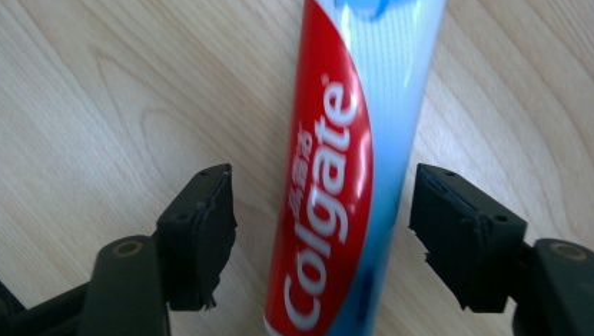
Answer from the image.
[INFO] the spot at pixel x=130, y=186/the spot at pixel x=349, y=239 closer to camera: the spot at pixel x=349, y=239
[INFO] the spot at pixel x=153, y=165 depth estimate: 125 millimetres
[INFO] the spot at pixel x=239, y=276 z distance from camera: 129 millimetres
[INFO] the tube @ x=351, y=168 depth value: 88 millimetres
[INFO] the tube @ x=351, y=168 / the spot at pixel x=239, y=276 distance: 72 millimetres
